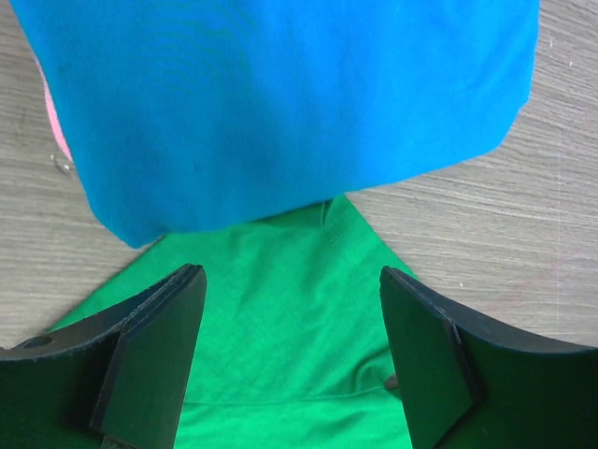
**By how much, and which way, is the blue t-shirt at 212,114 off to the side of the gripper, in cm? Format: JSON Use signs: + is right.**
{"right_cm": -2.6}

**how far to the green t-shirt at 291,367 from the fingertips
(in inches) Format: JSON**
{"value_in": 3.9}

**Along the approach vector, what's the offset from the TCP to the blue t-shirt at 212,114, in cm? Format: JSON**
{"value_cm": 2.6}

